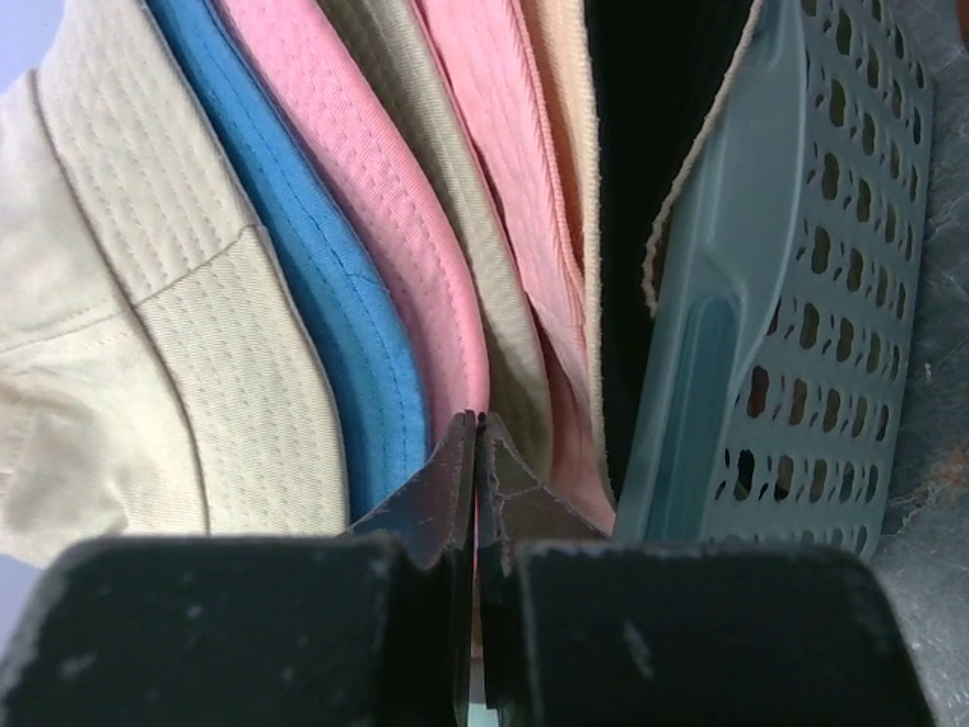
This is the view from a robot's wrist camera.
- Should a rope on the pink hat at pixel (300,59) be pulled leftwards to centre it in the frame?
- no
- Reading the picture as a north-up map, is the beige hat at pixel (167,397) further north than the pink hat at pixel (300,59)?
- no
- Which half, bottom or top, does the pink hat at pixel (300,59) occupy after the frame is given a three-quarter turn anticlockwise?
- top
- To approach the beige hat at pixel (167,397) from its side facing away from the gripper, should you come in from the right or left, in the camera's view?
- left
